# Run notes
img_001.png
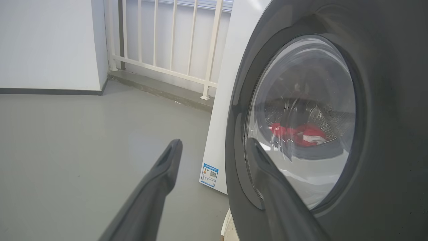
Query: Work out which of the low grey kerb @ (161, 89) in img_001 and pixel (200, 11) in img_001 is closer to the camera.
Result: pixel (200, 11) in img_001
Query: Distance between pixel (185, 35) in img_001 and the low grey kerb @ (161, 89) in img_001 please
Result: about 0.48 m
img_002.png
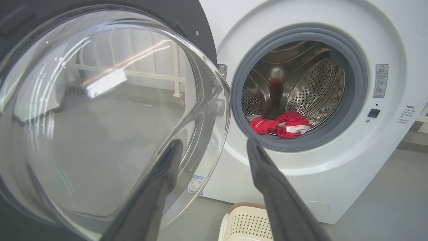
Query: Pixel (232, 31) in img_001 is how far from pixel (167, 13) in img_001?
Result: about 1.00 m
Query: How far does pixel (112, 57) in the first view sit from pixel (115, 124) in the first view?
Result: about 0.82 m
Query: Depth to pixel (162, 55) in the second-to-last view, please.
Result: about 1.35 m
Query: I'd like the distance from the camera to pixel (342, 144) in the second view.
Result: about 0.45 m
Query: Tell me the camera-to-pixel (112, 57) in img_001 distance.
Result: about 1.47 m
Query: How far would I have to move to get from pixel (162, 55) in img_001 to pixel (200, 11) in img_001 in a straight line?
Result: about 0.47 m
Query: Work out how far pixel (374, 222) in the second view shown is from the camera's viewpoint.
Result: about 0.59 m
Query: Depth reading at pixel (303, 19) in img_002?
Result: about 0.35 m
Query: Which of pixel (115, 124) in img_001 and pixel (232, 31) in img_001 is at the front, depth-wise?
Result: pixel (232, 31) in img_001
